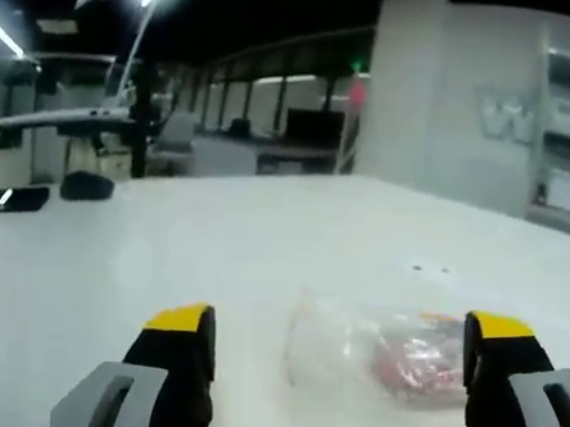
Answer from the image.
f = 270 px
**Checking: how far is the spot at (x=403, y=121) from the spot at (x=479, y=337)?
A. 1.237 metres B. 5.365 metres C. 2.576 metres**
C

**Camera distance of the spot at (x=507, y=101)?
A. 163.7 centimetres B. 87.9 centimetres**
A

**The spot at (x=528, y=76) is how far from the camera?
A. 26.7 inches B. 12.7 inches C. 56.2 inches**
C

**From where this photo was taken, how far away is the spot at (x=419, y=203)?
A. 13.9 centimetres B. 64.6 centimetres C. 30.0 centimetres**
B

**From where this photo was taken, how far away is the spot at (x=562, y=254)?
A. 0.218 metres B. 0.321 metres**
B

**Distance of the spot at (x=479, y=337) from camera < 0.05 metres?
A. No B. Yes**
A

